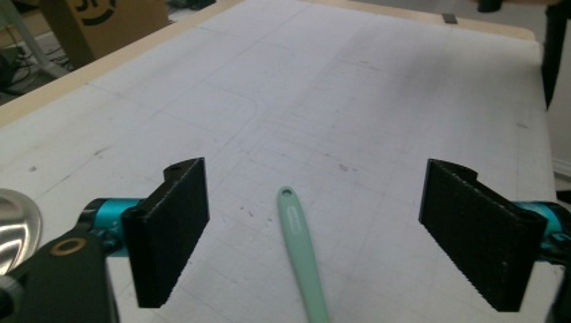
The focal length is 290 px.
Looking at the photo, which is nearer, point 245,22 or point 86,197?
point 86,197

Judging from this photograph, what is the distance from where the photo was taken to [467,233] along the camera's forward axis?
0.080 meters

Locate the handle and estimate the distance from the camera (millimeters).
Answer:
(300,242), 207 millimeters

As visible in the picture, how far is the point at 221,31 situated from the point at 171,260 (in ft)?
1.545

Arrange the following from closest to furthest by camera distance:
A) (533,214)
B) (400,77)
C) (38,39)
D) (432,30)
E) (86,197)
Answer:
1. (533,214)
2. (86,197)
3. (400,77)
4. (432,30)
5. (38,39)

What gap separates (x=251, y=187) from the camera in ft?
0.812

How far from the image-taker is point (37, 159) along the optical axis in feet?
0.907

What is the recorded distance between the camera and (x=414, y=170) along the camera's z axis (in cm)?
25.8

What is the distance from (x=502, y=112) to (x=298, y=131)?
224mm

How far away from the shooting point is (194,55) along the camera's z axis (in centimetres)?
41.7

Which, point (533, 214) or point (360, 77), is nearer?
point (533, 214)

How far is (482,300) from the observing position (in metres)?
0.181

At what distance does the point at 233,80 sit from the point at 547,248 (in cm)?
34.8

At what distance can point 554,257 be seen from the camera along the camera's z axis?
0.068m

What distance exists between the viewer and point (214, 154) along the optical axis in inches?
10.89

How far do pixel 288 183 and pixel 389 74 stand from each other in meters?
0.222

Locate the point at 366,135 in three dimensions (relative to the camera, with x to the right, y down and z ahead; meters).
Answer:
(0.081, -0.026, 0.291)

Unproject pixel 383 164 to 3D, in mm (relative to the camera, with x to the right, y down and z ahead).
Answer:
(87, 3, 262)
